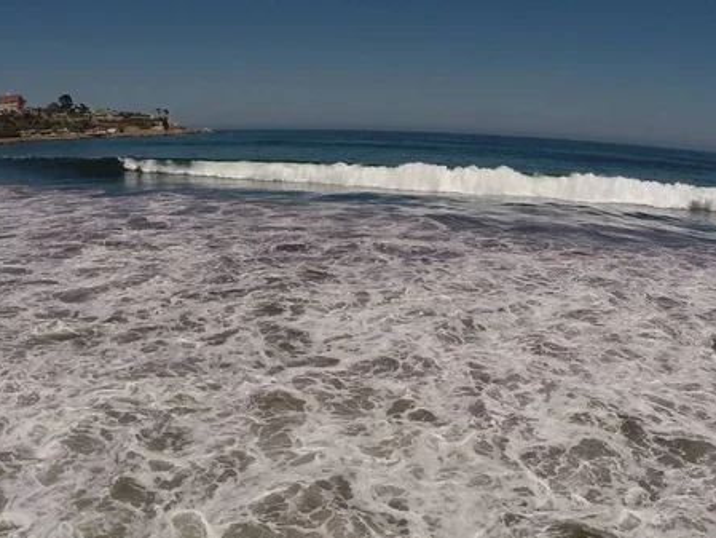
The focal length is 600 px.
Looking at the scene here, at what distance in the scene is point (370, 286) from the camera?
43.7 feet

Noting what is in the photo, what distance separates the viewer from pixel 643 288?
14331 millimetres

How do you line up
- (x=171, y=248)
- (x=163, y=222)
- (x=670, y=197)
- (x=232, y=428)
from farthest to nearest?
(x=670, y=197), (x=163, y=222), (x=171, y=248), (x=232, y=428)

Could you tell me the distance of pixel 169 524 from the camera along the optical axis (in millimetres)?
5759

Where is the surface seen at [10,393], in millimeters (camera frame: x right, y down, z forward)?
(-4808, 1721, 7983)

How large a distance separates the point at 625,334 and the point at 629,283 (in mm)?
3732

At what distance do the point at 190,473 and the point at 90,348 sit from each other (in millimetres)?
3988

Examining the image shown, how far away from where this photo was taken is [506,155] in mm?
62511

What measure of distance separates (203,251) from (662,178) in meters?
43.9

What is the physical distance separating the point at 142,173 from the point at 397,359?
3446 centimetres

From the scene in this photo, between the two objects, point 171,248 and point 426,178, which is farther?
point 426,178

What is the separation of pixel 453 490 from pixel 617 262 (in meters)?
12.2

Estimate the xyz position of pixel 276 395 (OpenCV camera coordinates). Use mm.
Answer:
(-1143, 1761, 8331)

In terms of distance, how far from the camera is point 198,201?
82.2 ft

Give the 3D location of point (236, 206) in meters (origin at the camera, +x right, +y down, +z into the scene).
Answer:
(-4.91, -2.52, 23.98)

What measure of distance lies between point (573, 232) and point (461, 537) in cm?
1708

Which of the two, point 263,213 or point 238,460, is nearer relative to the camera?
point 238,460

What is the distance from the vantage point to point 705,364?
10258 millimetres

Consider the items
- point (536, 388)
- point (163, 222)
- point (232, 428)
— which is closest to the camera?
point (232, 428)

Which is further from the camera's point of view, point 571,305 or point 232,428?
point 571,305

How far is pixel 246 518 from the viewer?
5.92 metres

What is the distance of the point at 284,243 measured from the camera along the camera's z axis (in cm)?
1714

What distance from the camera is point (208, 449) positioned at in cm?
699
